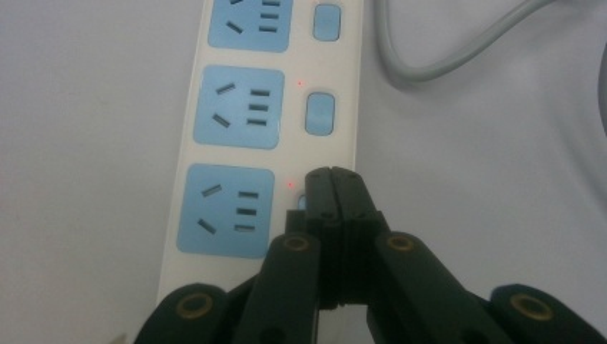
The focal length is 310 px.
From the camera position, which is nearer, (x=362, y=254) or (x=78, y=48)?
(x=362, y=254)

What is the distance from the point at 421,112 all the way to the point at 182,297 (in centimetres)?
14.1

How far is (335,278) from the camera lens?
0.078 m

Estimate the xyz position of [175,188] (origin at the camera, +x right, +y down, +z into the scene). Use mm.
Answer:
(-49, 6, 120)

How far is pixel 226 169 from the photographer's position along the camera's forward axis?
4.78 inches

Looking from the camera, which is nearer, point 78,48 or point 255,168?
point 255,168

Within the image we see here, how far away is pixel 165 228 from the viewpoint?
14.6 cm

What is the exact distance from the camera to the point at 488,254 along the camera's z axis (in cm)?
14.7

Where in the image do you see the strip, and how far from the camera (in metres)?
(236, 122), 0.125 metres

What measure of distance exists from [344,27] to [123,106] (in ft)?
0.375

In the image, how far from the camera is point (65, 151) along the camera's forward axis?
0.498ft

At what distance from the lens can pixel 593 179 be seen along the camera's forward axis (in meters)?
0.154

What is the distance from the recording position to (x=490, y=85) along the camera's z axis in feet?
0.531

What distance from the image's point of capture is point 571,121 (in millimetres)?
159

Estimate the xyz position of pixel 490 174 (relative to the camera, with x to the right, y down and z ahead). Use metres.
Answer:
(0.093, 0.001, 0.153)

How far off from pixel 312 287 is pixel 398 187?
0.344ft

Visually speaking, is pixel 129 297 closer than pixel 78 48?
Yes

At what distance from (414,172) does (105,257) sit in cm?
15.2
